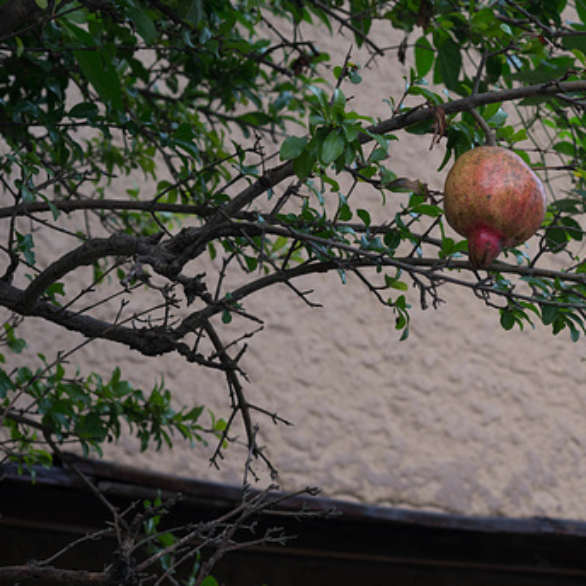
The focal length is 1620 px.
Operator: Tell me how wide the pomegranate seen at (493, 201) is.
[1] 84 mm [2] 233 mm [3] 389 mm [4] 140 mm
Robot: 1
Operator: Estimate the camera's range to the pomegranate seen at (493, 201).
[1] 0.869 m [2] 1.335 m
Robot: 2
